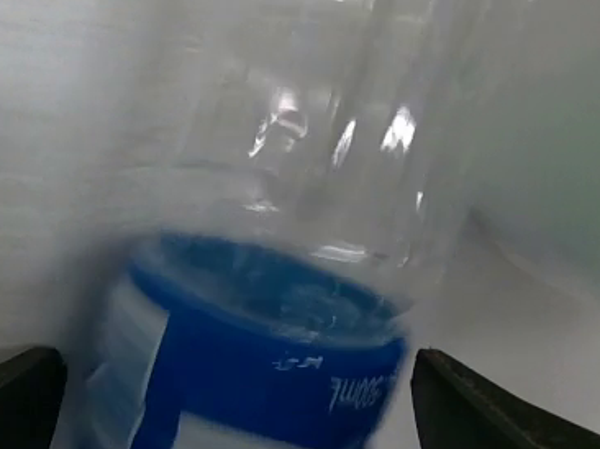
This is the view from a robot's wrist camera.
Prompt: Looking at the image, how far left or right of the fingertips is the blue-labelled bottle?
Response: Right 1.9 cm

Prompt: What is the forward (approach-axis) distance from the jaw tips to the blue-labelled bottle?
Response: 4.5 cm

